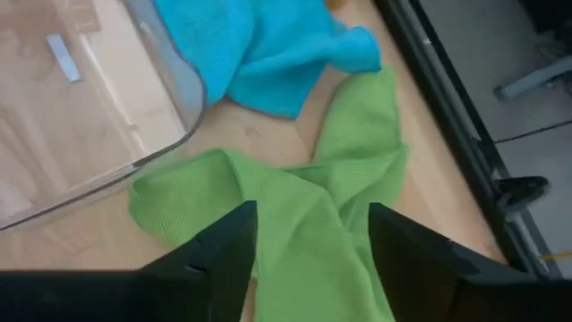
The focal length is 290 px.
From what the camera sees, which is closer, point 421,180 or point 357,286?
point 357,286

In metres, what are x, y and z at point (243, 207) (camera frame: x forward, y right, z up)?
(0.098, -0.015, -0.015)

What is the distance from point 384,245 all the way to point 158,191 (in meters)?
0.161

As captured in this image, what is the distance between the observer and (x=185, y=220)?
0.198 m

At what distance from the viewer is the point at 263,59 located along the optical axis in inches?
9.19

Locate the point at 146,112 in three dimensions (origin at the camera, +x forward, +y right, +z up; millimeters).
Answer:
(237, -117, 41)

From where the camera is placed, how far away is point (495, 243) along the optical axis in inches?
12.61

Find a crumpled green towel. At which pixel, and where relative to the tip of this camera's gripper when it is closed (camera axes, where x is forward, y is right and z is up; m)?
(313, 201), offset (0.119, 0.009, -0.012)

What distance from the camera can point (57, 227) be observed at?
0.677 ft

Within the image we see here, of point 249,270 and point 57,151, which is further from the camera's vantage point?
point 57,151

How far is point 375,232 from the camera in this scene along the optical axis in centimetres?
9.7

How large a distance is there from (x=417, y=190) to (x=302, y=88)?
161 mm

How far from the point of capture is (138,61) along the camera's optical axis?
0.242m

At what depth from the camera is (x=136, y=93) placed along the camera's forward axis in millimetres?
237

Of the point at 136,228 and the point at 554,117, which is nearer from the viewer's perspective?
the point at 136,228

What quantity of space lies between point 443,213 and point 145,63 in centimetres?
32.4

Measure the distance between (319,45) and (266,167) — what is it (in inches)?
4.29

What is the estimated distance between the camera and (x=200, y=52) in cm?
21.6
